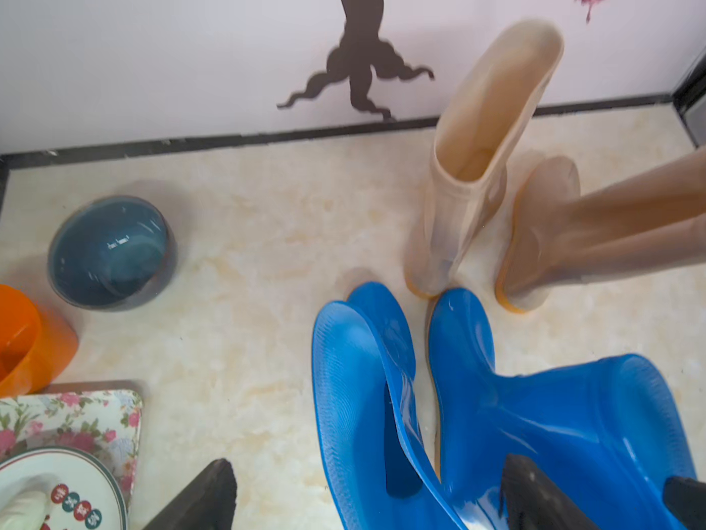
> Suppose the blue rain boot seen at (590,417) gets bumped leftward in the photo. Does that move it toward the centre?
yes
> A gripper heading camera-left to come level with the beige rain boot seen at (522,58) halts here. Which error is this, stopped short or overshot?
overshot
